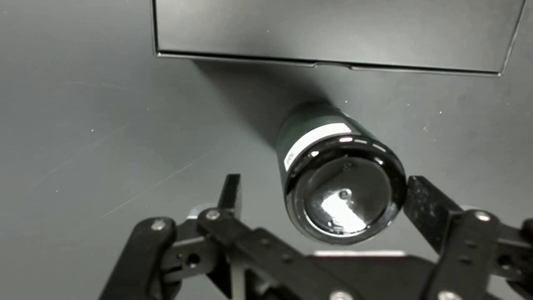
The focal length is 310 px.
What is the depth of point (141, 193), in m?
0.280
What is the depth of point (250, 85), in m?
0.250
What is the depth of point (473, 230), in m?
0.102
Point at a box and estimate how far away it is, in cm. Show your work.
Position in the image: (328, 33)
Endpoints: (153, 38), (515, 38)
Size in the image = 515 - 153 = 362 px
Actual size ≈ 19.9 cm
Distance = focal length × actual size / size in the image = 310 × 19.9 / 362 = 17.0 cm
